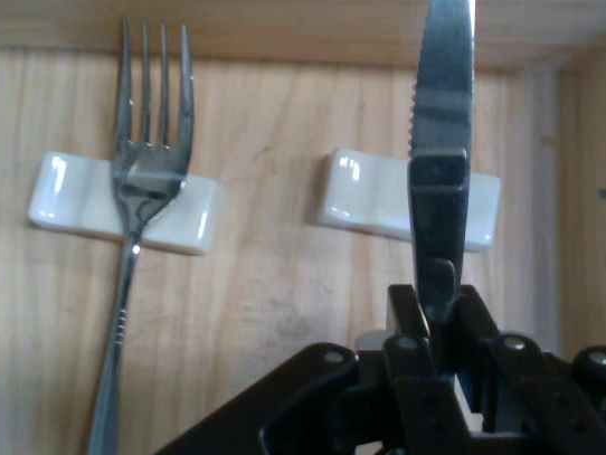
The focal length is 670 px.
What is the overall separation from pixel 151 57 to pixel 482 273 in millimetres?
182

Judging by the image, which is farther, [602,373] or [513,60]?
[513,60]

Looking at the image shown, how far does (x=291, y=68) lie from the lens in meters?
0.324

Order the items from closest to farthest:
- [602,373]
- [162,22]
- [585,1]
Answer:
[602,373] < [585,1] < [162,22]

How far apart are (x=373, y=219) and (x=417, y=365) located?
0.171 meters

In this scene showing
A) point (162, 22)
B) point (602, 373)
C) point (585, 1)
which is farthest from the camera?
point (162, 22)

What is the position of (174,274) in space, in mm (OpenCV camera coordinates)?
(-58, 21, 305)

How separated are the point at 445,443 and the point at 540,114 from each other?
25.3cm

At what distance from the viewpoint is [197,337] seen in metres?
0.300

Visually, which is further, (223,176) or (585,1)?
(223,176)

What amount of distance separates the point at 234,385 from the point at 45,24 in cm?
18.0

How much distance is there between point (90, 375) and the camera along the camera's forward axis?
29.7 cm

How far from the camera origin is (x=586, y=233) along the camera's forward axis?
0.977 feet

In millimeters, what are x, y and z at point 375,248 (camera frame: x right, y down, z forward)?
(33, 10, 308)

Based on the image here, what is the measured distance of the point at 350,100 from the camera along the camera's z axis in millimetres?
321

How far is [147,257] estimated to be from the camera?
0.307m

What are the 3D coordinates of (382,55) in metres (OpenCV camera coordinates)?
(0.037, -0.081, 0.314)

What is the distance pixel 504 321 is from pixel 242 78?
0.165 m

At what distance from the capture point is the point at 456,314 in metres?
0.165

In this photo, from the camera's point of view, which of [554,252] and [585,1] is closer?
[585,1]

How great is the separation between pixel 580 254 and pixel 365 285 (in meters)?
0.096

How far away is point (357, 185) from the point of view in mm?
301

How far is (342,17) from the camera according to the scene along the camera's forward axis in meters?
0.283
